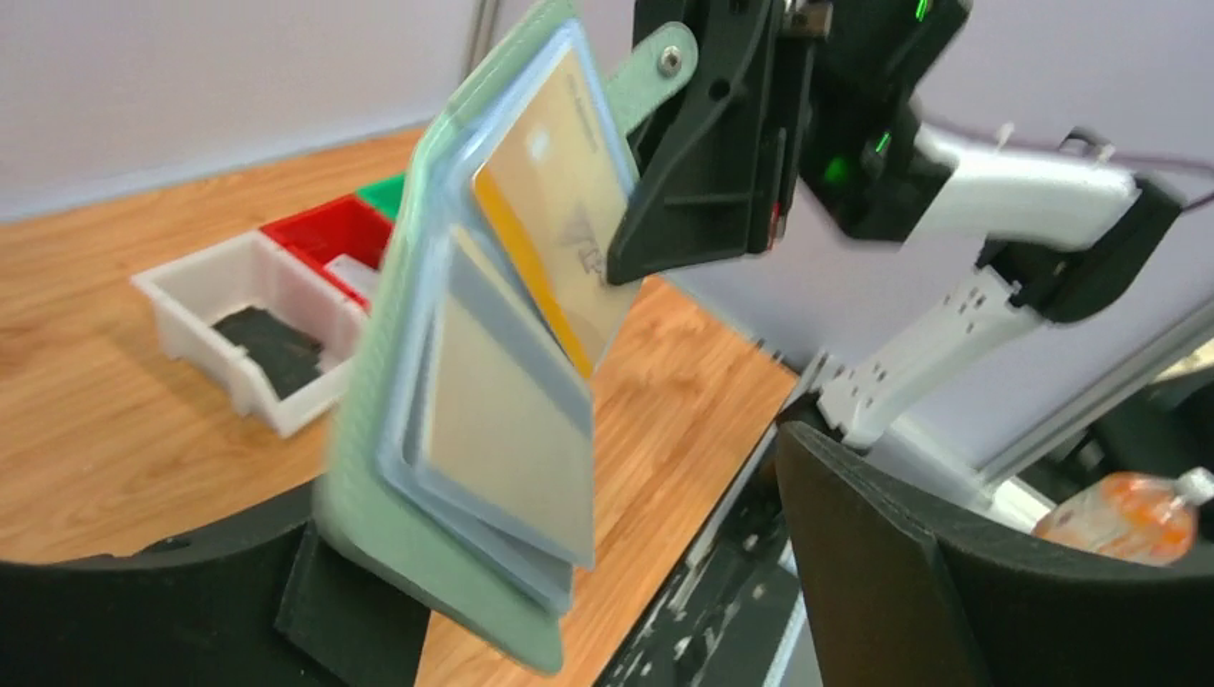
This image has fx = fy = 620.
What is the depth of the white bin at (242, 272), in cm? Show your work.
Actual size ≈ 12.8 cm
Edge pixels: (207, 373), (296, 261)
Size in the image = sqrt((296 - 207)^2 + (373 - 261)^2) = 143 px
Depth = focal length * actual size / size in the image = 620 * 12.8 / 143 = 55.5 cm
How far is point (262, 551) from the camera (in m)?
0.068
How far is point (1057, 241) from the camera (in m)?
0.440
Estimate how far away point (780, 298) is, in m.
0.945
